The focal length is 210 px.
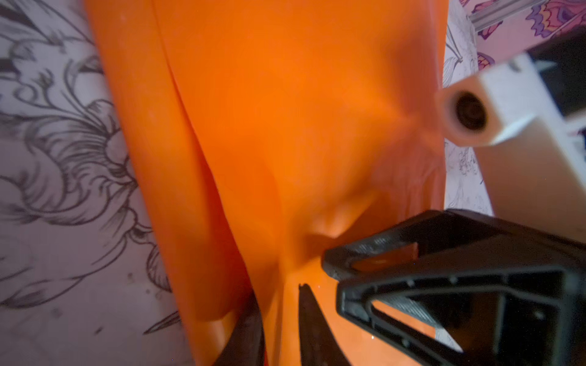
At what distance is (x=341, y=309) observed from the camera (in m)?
0.099

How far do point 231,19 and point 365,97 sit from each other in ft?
0.260

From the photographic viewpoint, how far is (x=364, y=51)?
11.9 centimetres

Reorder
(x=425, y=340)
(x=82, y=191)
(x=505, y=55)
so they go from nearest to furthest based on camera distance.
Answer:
(x=82, y=191) → (x=425, y=340) → (x=505, y=55)

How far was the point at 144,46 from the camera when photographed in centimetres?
7.5

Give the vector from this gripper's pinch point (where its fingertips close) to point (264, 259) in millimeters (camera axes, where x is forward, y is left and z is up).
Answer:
(1, 7, 16)

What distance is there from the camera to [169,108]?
79 mm

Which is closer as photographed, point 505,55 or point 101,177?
point 101,177

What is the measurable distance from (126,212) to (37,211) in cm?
2.2

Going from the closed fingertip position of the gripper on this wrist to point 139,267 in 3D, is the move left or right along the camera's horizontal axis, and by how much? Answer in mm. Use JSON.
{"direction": "left", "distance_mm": 53}

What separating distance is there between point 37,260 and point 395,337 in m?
0.139

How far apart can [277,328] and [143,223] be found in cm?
7.3

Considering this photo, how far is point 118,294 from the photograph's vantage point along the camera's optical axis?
0.242 ft

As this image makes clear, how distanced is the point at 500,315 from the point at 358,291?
53mm

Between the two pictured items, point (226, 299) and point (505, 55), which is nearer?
point (226, 299)

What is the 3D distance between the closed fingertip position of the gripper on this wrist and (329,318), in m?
0.055

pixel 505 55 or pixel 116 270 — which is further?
pixel 505 55

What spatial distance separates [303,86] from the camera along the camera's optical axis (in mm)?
101

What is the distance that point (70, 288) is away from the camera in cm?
6.6

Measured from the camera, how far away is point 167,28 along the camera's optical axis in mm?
76

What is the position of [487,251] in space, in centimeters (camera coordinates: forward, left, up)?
(8.6, -8.7, -2.9)

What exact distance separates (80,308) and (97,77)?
0.074m

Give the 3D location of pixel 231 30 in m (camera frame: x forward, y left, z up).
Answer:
(0.082, 0.020, 0.055)

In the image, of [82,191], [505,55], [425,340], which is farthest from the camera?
[505,55]

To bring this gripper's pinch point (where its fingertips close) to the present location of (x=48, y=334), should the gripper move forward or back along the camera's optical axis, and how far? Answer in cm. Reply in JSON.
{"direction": "back", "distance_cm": 3.1}

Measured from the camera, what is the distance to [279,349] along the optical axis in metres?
0.095

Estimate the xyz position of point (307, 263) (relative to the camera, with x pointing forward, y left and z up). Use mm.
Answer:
(120, -15, -46)
